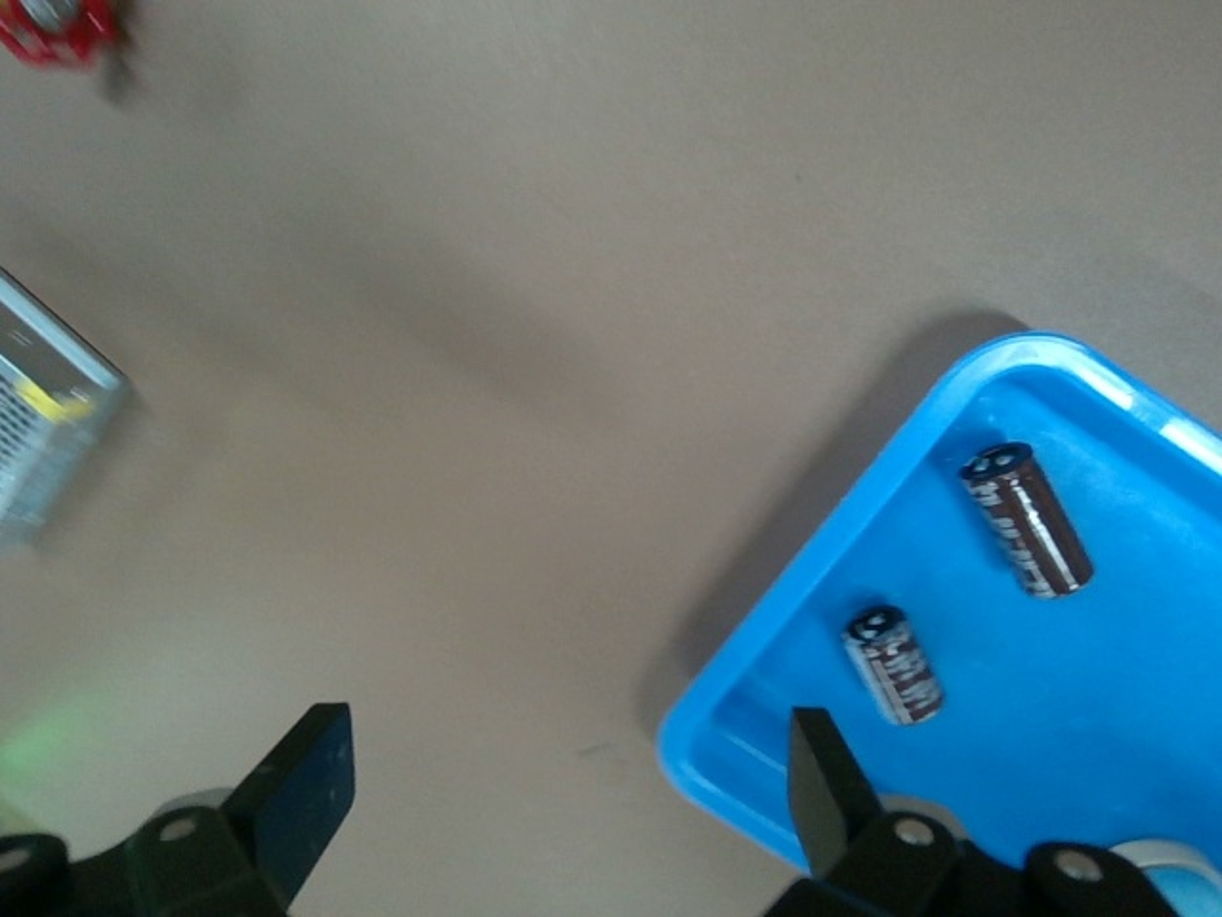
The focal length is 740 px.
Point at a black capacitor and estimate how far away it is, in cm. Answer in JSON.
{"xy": [1007, 486], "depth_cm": 29.1}
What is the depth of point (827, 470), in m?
0.333
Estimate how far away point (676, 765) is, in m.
0.352
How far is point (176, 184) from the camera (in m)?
0.335
